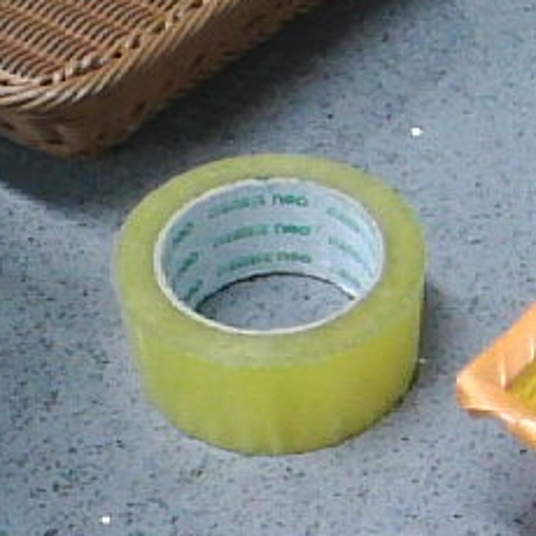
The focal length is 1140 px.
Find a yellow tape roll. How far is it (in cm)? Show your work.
Position in the image: (283, 390)
Endpoints: (124, 305), (420, 305)
Size in pixels = 420 - 124 = 296 px
True size ~ 10.1 cm
Distance from the camera = focal length * true size / size in pixels = 1140 * 10.1 / 296 = 38.9 cm
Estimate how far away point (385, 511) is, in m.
0.394
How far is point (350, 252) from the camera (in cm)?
44.5
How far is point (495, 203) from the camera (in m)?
0.502
